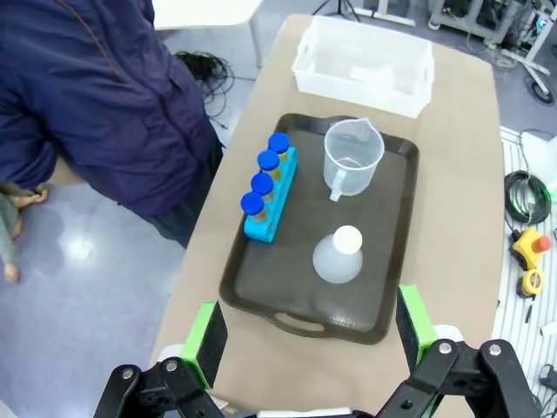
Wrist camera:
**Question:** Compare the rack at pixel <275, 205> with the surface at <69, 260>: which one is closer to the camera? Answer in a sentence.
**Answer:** Comparing the rack at pixel <275, 205> with the surface at <69, 260>, the nearer to the camera is the rack at pixel <275, 205>.

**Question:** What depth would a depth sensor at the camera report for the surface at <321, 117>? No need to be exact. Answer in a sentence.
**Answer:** Measured from the camera, the surface at <321, 117> is 64 centimetres away.

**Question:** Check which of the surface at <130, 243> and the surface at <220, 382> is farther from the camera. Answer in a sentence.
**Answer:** Looking at the surface at <130, 243> and the surface at <220, 382>, the one further back is the surface at <130, 243>.

